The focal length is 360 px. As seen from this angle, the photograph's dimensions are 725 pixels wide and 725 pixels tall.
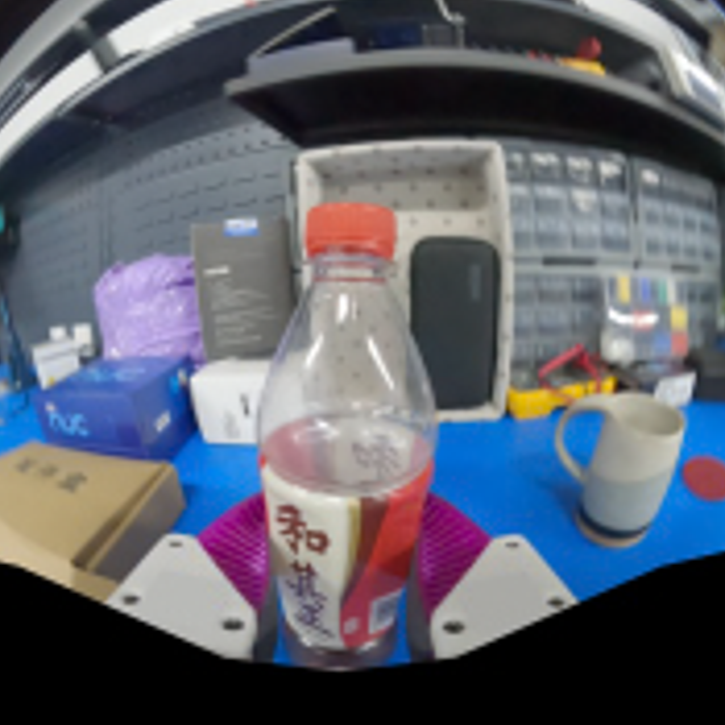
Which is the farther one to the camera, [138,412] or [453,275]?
[453,275]

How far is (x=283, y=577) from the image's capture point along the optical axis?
0.360ft

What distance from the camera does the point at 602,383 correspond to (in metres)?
0.42

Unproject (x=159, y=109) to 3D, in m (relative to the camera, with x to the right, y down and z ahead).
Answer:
(-0.471, -0.590, 0.588)

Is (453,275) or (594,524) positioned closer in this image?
(594,524)

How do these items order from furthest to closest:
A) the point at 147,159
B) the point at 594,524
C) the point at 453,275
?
the point at 147,159 → the point at 453,275 → the point at 594,524

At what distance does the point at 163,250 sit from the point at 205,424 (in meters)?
0.49

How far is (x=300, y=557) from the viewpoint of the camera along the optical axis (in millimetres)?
101

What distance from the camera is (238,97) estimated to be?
1.094ft

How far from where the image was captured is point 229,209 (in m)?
0.65

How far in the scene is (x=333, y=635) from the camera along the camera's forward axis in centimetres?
11.3

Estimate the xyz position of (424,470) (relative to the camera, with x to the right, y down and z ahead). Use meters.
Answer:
(0.018, 0.031, 0.100)

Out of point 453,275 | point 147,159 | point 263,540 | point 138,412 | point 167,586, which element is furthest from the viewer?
point 147,159

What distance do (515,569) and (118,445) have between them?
0.41m

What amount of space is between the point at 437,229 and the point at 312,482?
0.44m

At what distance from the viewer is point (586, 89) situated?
27.9 centimetres

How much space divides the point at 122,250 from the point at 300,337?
87.1cm

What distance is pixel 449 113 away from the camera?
0.47 metres

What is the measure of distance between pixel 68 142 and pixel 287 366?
1.11 meters

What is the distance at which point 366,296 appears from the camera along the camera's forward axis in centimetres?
9.7

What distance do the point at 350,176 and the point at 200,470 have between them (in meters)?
0.42

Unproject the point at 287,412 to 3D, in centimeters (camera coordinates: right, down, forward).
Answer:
(-1.9, 1.3, 9.3)

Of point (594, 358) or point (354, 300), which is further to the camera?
point (594, 358)
